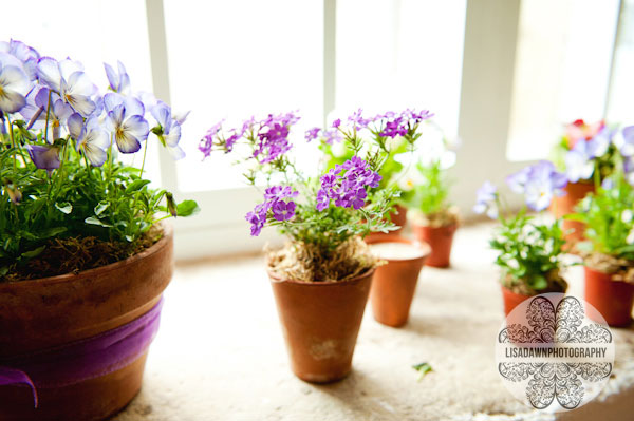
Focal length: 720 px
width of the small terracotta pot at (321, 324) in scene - 0.076 metres.
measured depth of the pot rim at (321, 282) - 0.528 metres.
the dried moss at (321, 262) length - 0.084 metres.
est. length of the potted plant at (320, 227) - 0.190 metres.
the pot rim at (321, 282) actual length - 0.079 metres.
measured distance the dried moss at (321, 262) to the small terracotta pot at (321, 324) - 0.047 metres.
